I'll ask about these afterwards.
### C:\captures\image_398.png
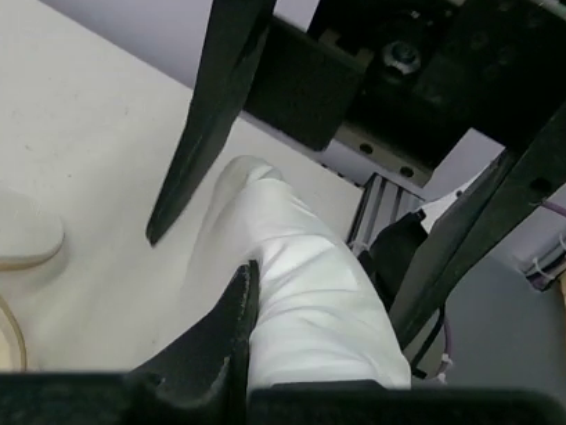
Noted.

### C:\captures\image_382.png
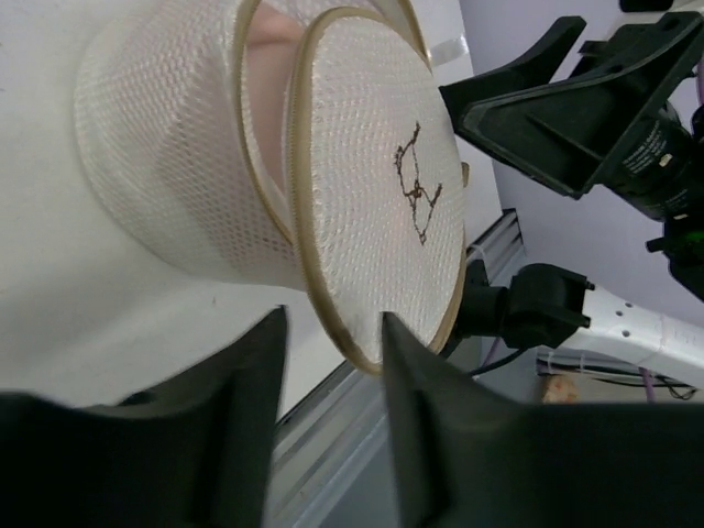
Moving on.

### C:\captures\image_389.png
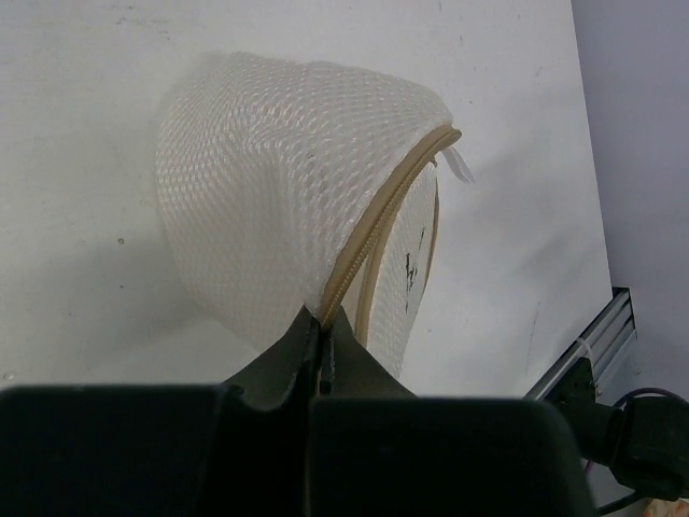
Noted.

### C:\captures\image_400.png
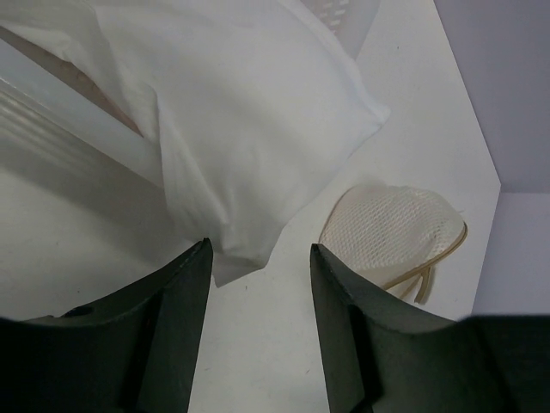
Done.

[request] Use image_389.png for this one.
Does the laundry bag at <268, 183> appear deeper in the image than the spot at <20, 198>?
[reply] No.
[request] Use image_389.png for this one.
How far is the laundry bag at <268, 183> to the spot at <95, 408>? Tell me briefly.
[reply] Straight line: 13.1 centimetres.
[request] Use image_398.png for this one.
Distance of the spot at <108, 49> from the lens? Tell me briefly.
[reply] 79.4 centimetres.
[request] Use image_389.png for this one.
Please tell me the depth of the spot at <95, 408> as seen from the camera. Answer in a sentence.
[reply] I'd say 3.2 centimetres.
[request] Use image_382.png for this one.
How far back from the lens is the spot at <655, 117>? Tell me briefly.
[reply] Around 21.8 centimetres.
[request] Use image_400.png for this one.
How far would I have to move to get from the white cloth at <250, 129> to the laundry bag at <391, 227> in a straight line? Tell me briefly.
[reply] ~24.3 centimetres
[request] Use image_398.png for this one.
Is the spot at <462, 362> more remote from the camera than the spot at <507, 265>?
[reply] No.
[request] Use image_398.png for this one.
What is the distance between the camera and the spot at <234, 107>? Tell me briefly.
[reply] 18.6 centimetres, roughly.
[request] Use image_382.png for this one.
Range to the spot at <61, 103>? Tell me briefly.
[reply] Approximately 23.1 centimetres.
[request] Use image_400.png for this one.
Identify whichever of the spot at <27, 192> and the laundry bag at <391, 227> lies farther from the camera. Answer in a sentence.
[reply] The laundry bag at <391, 227>, it's more distant.
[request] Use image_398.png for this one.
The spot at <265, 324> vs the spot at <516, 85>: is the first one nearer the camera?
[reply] Yes.
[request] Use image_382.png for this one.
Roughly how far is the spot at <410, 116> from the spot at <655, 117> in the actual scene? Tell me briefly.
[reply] 12.9 centimetres
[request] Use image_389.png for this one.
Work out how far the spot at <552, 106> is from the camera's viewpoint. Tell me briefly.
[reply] About 50.5 centimetres from the camera.
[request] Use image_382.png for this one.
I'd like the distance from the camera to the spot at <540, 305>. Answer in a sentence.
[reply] The camera is 45.1 centimetres from the spot at <540, 305>.
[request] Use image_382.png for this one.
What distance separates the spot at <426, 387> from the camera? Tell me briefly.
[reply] 8.1 centimetres, roughly.
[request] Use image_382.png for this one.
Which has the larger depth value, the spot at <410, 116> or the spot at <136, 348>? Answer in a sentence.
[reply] It's the spot at <136, 348>.
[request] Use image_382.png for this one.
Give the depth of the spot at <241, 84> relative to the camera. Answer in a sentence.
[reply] The camera is 15.2 centimetres from the spot at <241, 84>.
